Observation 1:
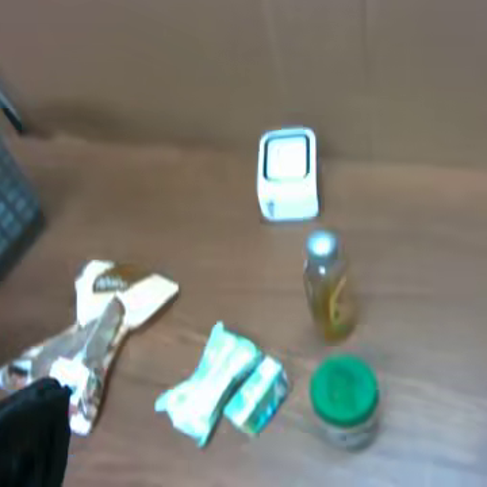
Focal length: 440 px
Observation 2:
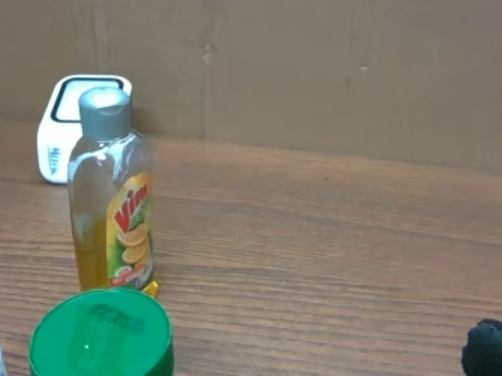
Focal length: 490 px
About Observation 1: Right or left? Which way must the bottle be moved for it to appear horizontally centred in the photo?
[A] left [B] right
A
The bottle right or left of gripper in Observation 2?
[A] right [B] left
B
